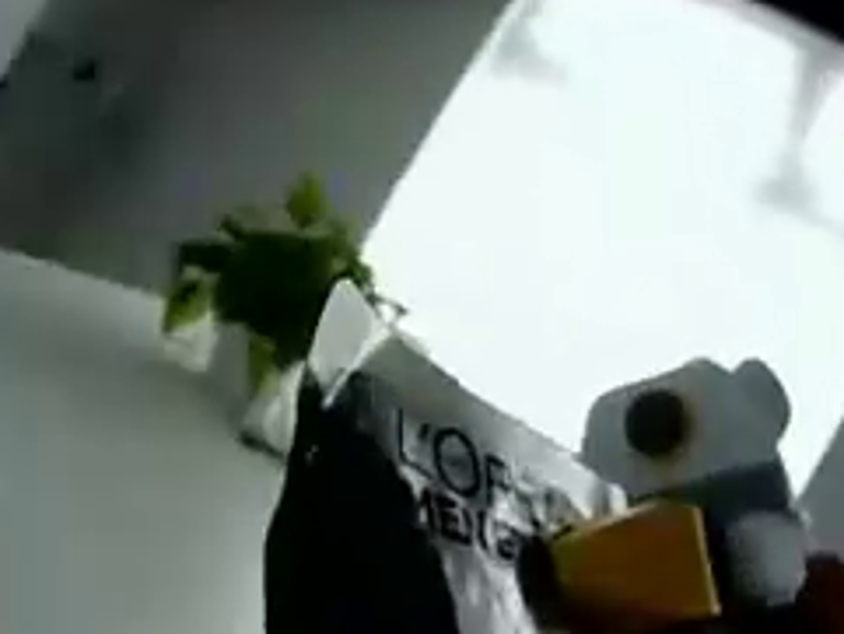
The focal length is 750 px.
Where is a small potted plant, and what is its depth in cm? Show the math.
Position in the image: (267, 274)
Endpoints: (211, 362), (358, 254)
Size in pixels = √((358 - 211)² + (362 - 254)²) = 182 px
True size ≈ 29.4 cm
Depth = focal length · true size / size in pixels = 750 · 29.4 / 182 = 121.2 cm
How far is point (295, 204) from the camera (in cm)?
119.1
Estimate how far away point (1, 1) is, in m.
2.314
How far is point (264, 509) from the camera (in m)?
0.829
